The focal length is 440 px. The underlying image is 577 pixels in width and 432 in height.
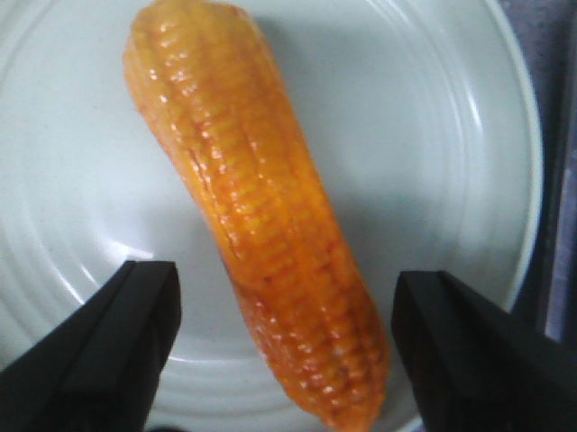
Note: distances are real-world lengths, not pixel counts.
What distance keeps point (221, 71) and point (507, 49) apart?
94mm

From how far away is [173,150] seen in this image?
119mm

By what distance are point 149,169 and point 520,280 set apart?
132mm

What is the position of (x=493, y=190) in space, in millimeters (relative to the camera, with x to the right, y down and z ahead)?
(72, -2, 156)

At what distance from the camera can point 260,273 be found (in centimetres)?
11.8

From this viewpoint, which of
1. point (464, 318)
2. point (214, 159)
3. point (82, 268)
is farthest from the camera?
point (82, 268)

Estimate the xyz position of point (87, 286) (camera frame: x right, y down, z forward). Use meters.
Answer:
(-0.068, 0.030, 0.149)

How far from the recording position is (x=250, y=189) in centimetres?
11.8

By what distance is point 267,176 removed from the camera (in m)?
0.117

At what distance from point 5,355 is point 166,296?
0.078 metres

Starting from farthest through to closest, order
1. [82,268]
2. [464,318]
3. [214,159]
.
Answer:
[82,268]
[214,159]
[464,318]

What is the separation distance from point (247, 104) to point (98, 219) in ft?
0.233

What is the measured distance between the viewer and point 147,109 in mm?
121

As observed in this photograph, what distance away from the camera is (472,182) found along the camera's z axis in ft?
0.514

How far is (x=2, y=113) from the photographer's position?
144 millimetres

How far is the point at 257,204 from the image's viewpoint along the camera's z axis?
0.387ft

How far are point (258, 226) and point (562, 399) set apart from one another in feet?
0.246

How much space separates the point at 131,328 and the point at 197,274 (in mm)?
70

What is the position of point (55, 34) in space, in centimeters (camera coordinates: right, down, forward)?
(-7.7, -5.3, 14.6)

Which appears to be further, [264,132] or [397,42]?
[397,42]

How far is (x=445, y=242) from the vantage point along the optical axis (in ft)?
0.513

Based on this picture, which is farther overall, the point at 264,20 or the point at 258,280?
the point at 264,20
